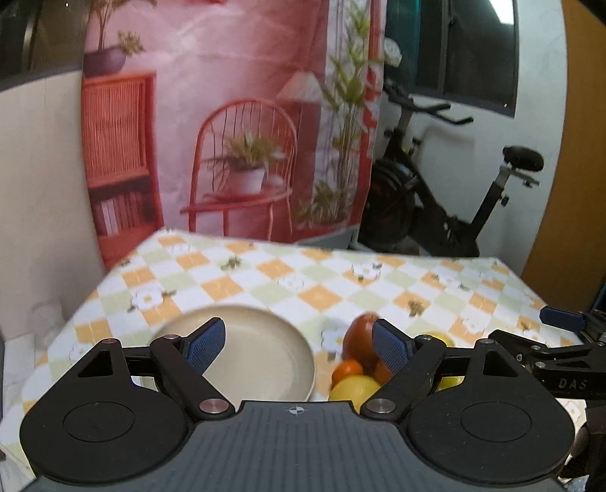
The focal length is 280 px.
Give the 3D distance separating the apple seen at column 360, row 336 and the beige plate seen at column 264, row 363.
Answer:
approximately 11.6 cm
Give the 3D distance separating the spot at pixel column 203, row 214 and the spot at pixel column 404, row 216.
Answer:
approximately 100.9 cm
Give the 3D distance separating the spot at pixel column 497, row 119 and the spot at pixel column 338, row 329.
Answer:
approximately 145.2 cm
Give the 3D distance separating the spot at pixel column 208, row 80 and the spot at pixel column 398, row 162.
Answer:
approximately 103.1 cm
